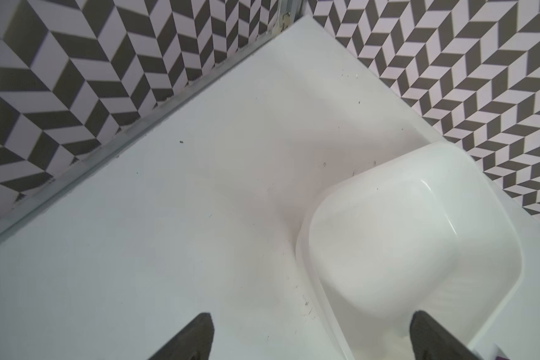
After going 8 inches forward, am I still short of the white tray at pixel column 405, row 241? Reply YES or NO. NO
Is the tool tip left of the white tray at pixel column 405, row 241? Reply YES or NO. YES
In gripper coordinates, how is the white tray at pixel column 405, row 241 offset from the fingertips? right by 5.2 inches, down by 3.1 inches, forward by 5.9 inches
